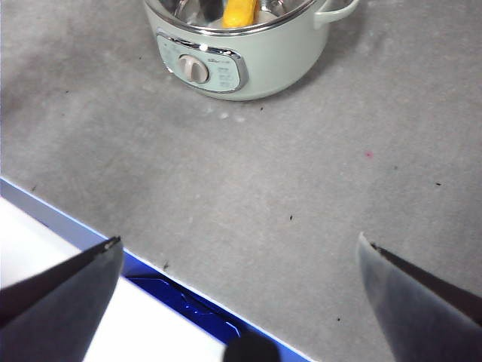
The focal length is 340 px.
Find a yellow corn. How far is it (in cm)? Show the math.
Pixel: (238, 15)
Endpoints: (224, 13), (254, 13)
Size in pixels = 254 - 224 = 30 px
Physical size ≈ 3.9 cm
Depth = focal length × physical size / size in pixels = 340 × 3.9 / 30 = 44.2 cm
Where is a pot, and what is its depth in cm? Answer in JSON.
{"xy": [251, 62], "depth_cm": 39.6}
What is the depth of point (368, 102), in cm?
47.2
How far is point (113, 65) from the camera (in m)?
0.530
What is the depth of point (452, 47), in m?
0.495
